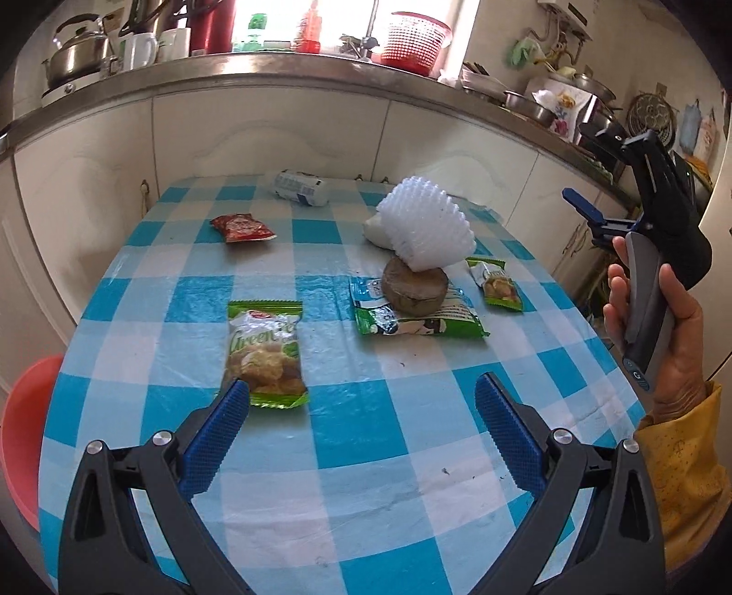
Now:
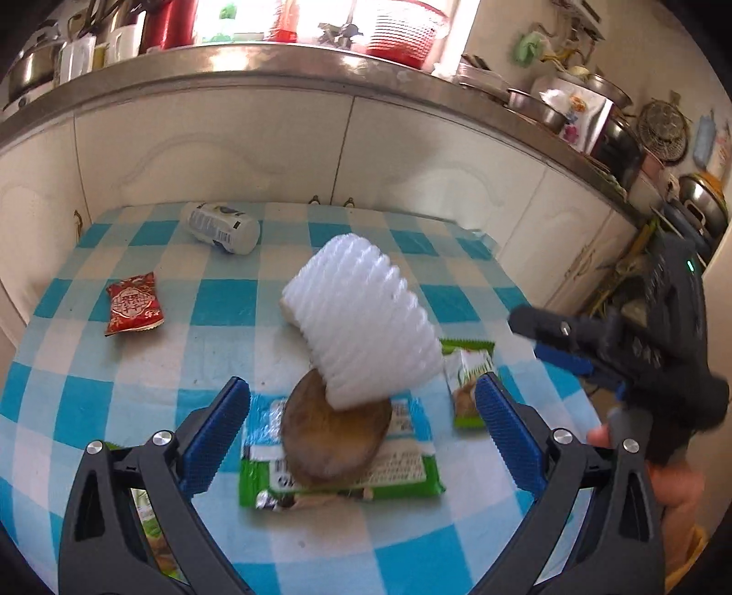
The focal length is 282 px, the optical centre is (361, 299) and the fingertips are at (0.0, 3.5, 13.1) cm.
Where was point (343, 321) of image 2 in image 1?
[421, 216]
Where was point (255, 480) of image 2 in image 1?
[367, 318]
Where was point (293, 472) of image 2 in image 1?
[396, 305]
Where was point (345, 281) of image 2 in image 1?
[418, 197]
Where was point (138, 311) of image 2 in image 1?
[252, 230]
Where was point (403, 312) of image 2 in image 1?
[453, 217]
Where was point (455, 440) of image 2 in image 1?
[488, 313]
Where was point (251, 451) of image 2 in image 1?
[361, 304]
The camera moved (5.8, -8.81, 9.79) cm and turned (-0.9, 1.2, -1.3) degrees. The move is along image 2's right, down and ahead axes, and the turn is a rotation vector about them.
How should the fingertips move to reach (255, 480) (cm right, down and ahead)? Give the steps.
Match in image 1: (367, 318)
Lens distortion: too large to triangulate
Estimated depth ≈ 12.3 cm
Right of the camera ≈ -5.8 cm
Down from the camera ≈ 9.9 cm
From the fingertips = (right, down, depth) − fingertips = (-5.8, 9.9, 12.3) − (0.0, 3.5, 13.1) = (-5.8, 6.4, -0.8) cm
Between the fingers? no
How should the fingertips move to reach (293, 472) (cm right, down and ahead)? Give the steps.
Match in image 1: (396, 305)
Lens distortion: too large to triangulate
Estimated depth ≈ 11.9 cm
Right of the camera ≈ -3.4 cm
Down from the camera ≈ 8.6 cm
From the fingertips = (right, down, depth) − fingertips = (-3.4, 8.6, 11.9) − (0.0, 3.5, 13.1) = (-3.4, 5.1, -1.2) cm
Between the fingers? no
